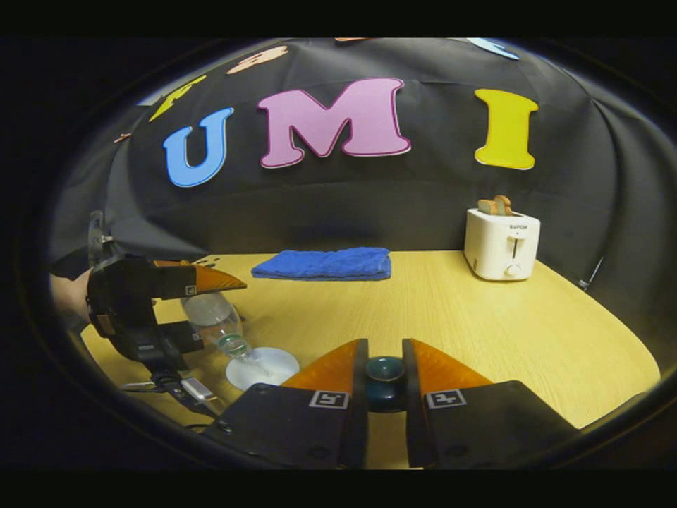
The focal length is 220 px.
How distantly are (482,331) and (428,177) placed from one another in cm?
40.5

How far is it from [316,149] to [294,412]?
1.762 ft

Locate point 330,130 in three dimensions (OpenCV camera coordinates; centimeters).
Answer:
(-4.0, -33.4, 42.0)

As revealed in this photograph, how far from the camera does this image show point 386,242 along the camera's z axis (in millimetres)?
581

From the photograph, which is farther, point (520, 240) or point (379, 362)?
point (520, 240)

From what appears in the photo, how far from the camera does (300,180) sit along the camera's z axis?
20.68 inches

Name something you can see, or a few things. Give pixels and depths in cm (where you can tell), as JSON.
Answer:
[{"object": "tilted bottle", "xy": [213, 317]}, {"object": "folded blue towel", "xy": [322, 263], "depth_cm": 52.3}, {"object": "teacup lid", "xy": [384, 374], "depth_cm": 9.5}, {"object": "wooden table", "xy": [495, 339], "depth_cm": 19.8}, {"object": "white toaster", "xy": [503, 243], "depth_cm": 31.0}]

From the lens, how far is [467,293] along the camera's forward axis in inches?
12.73

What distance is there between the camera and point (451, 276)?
1.293 ft

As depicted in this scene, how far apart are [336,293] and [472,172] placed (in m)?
0.45

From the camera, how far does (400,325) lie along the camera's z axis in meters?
0.28

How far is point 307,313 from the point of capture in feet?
1.13

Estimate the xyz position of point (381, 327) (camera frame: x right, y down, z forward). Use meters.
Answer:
(0.057, 0.117, 0.280)

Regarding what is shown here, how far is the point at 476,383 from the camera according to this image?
2.44 inches

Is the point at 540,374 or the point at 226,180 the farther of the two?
the point at 226,180

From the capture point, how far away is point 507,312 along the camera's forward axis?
24.0 cm

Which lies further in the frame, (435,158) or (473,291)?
(435,158)

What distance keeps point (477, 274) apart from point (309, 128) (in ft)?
1.77
